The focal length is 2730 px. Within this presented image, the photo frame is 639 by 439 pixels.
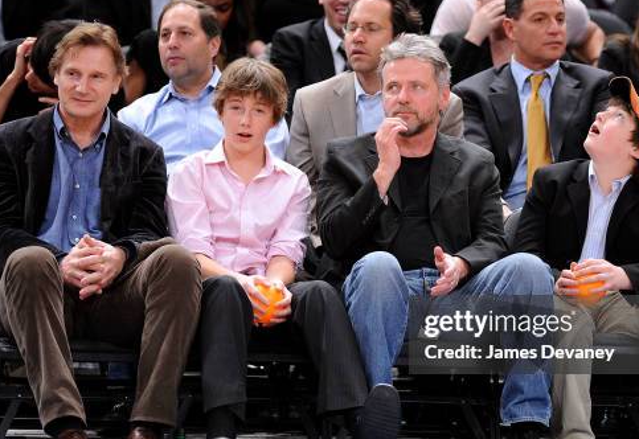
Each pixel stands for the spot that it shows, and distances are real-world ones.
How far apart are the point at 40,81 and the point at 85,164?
159 centimetres

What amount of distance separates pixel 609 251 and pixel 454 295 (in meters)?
0.70

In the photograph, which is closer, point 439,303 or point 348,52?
point 439,303

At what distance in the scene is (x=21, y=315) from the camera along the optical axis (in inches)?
347

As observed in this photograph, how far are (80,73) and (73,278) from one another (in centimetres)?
91

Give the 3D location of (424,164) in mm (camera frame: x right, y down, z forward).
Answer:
(386, -203, 10098)

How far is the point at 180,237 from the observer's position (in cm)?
989

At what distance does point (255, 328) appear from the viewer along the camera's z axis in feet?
31.0

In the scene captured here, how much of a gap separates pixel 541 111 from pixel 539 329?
2.67 meters

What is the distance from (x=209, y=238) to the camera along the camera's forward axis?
9908 millimetres

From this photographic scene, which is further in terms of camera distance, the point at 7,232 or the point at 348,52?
the point at 348,52

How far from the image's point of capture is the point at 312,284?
30.9 feet

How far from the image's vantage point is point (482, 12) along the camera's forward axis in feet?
42.3

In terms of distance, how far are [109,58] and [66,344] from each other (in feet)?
4.53

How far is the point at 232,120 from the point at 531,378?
1563 millimetres

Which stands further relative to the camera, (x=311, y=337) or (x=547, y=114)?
(x=547, y=114)

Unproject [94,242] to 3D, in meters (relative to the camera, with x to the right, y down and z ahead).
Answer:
(-0.76, 0.08, 9.25)

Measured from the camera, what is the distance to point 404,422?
10384 mm

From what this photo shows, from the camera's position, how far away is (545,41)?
12.1m

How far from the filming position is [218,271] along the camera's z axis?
9600 mm

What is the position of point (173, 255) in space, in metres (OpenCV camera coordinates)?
(-0.48, 0.12, 9.06)
